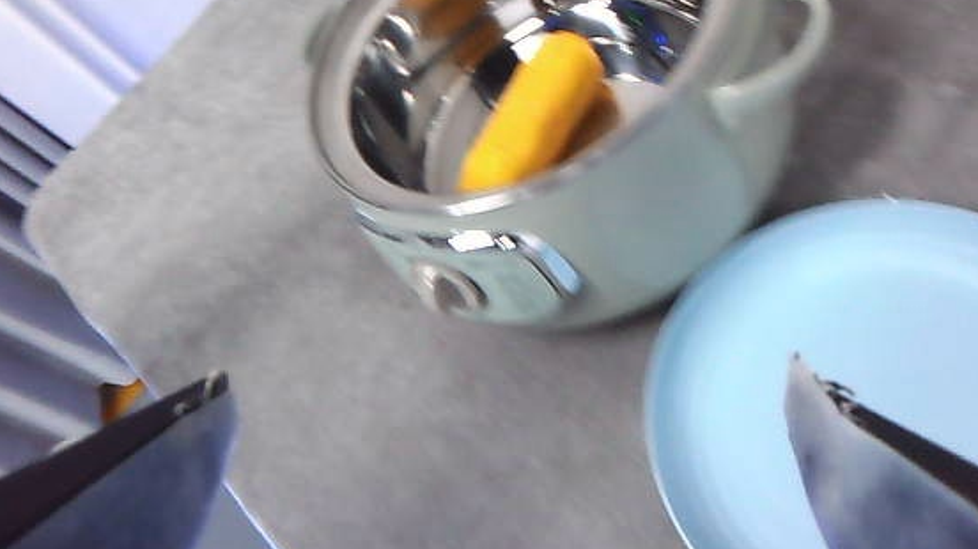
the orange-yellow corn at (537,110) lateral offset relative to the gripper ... 1.2 cm to the right
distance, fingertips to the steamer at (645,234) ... 24.2 cm
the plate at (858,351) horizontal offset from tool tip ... 15.8 cm to the right
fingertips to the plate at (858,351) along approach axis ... 21.2 cm
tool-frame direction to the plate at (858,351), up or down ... down
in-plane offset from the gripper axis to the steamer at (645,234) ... 6.0 cm to the right; 5.8 cm down
